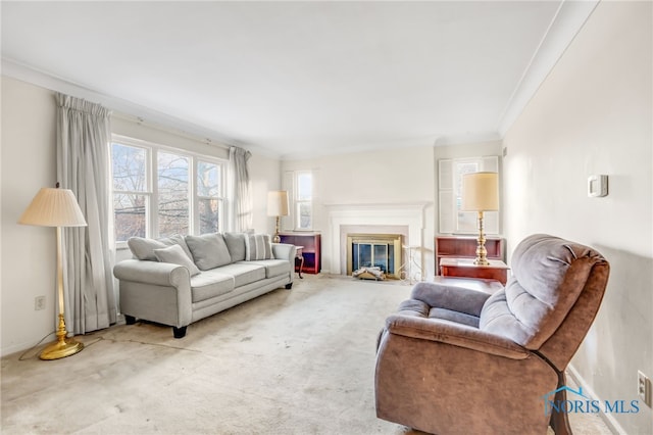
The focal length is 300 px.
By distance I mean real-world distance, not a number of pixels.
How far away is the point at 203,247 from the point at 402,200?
3.23 m

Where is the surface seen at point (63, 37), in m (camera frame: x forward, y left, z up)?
(2.07, 1.83, 1.26)

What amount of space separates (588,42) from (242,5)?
6.78ft

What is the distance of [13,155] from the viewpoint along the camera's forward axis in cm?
247

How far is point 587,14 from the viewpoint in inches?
68.1

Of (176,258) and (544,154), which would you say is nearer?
(544,154)

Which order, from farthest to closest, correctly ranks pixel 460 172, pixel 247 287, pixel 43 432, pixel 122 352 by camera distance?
pixel 460 172
pixel 247 287
pixel 122 352
pixel 43 432

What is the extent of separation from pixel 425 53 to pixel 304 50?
938mm

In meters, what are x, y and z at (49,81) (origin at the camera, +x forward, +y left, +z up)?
(2.63, 2.46, 1.21)

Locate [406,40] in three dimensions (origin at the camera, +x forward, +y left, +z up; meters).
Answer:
(2.12, -0.57, 1.27)

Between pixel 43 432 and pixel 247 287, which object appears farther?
pixel 247 287

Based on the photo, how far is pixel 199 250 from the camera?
3713mm

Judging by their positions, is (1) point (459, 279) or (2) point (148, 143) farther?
(2) point (148, 143)

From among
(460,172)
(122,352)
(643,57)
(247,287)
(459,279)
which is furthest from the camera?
(460,172)

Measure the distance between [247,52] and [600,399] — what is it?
3167mm

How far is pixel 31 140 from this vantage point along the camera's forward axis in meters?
2.58

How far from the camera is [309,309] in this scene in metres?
3.52

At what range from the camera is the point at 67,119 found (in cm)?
276

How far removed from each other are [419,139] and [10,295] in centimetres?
516

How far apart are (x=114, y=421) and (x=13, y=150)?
2367 mm

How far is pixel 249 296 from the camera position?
3.66 meters

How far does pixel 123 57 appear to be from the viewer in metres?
2.32

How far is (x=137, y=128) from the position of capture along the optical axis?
137 inches
